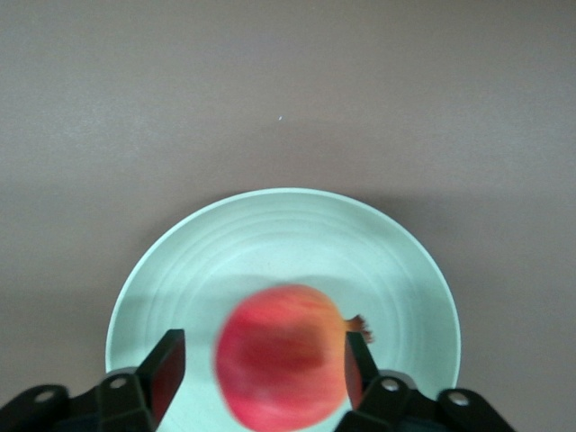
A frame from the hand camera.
(1) How far from the camera would you say the plate at 271,234 is?
Solution: Approx. 0.230 m.
(2) Distance of the pomegranate at 283,355 from the lens?
Solution: Approx. 0.156 m.
(3) Compute the depth of the surface at 562,188 in camera coordinates.
Solution: Approx. 0.246 m.
(4) What distance is the surface at 51,274 from the camera at?
Solution: Approx. 0.233 m.
